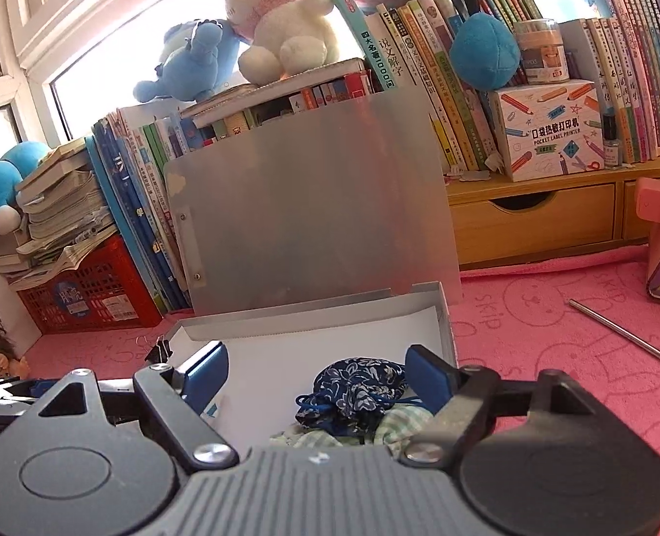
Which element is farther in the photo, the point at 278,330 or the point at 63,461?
the point at 278,330

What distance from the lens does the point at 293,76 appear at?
1.182 feet

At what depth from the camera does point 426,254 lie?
13.55 inches

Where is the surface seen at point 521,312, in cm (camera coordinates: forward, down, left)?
(29.9, 4.1, -17.5)

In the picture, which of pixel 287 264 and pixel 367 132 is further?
pixel 287 264

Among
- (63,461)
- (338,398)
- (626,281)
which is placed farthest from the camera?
(626,281)

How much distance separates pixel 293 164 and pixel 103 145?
25.3cm

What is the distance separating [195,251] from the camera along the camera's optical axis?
0.41 m

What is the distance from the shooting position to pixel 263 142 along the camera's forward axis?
0.36m

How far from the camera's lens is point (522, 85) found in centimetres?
30.6

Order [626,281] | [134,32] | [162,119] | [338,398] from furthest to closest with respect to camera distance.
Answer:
[134,32] > [162,119] > [626,281] > [338,398]

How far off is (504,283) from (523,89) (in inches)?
7.77

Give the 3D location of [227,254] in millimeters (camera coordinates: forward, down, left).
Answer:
(407, -16, 117)

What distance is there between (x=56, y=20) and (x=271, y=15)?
51.4 centimetres

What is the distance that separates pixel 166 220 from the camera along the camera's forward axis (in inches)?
16.90

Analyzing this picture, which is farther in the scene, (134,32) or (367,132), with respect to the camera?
(134,32)

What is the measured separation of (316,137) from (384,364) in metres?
0.23

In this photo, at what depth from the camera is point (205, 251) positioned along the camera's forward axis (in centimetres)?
40.9

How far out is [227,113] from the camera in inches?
14.54

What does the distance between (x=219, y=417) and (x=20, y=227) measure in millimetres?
480

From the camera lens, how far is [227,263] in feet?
1.34

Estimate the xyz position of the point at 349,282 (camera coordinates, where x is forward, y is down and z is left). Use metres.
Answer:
(0.385, 0.016, -0.021)

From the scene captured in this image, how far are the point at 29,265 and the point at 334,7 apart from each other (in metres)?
0.61
